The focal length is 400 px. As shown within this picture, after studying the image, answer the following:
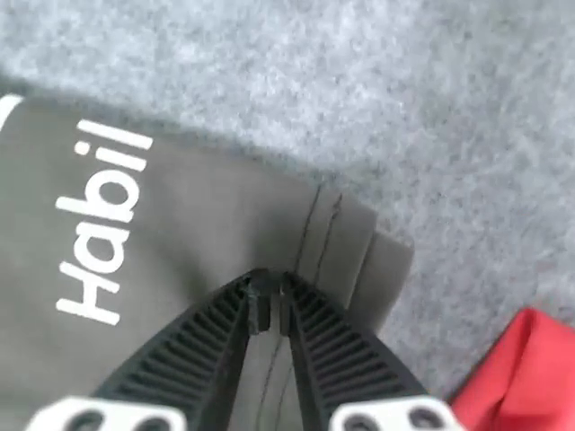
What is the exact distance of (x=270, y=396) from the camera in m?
0.14

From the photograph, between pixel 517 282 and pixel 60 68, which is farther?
pixel 517 282

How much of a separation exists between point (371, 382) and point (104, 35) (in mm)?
113

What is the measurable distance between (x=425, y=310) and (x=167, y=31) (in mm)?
120

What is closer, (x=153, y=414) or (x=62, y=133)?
(x=153, y=414)

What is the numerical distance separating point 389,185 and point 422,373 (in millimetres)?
71

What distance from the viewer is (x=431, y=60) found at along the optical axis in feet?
0.41

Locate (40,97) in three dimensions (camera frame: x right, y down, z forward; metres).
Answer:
(-0.072, -0.033, 0.114)

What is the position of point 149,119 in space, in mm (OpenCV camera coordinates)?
(-43, -28, 119)

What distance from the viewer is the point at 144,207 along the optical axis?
11.8 cm

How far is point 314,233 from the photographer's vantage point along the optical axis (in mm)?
124

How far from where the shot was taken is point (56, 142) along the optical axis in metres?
0.11

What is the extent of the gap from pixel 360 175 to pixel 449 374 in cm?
8.2

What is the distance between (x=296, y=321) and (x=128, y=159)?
0.07 meters

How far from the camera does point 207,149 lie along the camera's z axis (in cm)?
11.9

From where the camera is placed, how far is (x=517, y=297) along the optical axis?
14.4cm

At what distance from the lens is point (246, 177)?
119 mm

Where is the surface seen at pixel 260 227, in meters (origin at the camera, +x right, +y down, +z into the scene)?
(-0.011, 0.004, 0.123)

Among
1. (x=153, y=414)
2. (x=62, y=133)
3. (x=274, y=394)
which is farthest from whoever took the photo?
(x=274, y=394)

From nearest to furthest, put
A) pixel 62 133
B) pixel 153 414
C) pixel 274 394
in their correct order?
pixel 153 414
pixel 62 133
pixel 274 394

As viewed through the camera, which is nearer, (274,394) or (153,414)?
(153,414)

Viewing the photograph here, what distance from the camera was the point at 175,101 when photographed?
0.12 meters

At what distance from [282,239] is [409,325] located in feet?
0.18
